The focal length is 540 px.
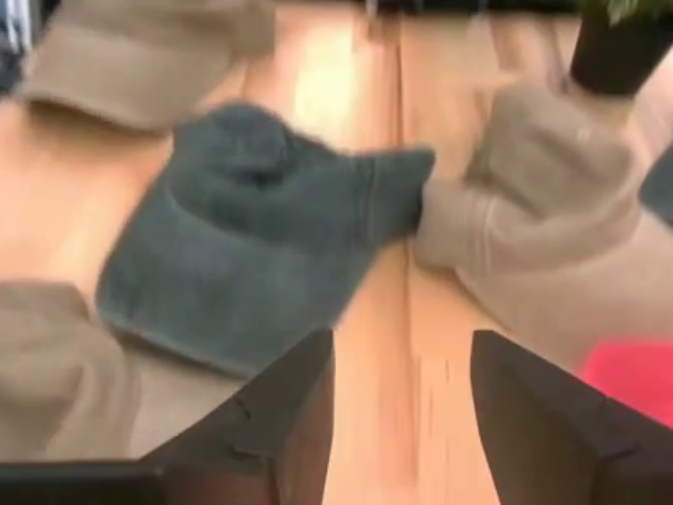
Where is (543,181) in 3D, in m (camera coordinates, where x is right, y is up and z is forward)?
(0.138, 0.047, 0.351)

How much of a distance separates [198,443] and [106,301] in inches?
10.37

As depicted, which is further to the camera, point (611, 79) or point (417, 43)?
point (417, 43)

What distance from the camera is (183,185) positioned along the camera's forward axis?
0.327 m

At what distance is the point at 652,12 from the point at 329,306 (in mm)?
319

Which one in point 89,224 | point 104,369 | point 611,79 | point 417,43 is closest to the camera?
point 104,369

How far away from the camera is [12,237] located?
368mm

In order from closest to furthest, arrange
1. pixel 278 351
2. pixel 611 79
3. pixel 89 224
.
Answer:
pixel 278 351
pixel 89 224
pixel 611 79

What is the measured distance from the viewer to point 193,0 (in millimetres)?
456

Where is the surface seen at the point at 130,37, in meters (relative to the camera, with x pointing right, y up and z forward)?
(-0.166, 0.174, 0.441)

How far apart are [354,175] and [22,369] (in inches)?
8.00

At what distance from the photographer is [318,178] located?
327 mm

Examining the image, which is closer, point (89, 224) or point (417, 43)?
point (89, 224)

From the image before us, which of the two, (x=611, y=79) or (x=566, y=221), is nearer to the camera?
(x=566, y=221)

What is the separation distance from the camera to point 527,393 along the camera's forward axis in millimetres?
78

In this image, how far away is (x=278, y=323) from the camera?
30.0cm

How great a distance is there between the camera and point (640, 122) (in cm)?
45.6

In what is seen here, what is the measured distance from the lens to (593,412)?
70mm

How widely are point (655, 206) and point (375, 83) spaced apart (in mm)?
252

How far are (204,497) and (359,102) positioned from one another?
1.488ft

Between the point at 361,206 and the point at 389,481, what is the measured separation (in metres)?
0.160

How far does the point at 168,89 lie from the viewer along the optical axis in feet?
1.451

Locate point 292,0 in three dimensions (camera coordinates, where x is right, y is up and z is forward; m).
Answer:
(-0.046, 0.265, 0.568)
